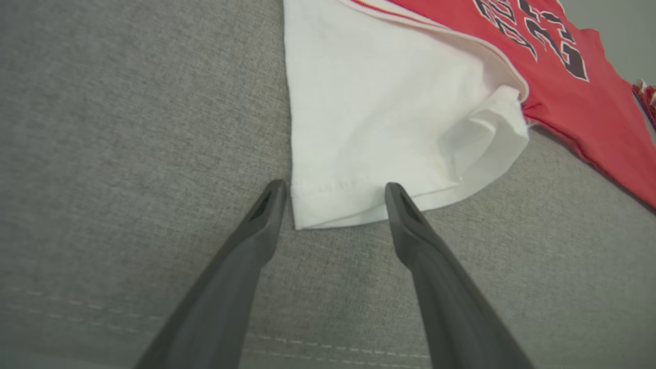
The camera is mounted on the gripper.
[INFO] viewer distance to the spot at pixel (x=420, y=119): 12.0 cm
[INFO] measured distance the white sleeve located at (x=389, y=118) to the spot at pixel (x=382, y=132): 0.8 cm
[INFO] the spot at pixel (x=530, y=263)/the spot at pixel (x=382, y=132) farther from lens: the spot at pixel (x=530, y=263)
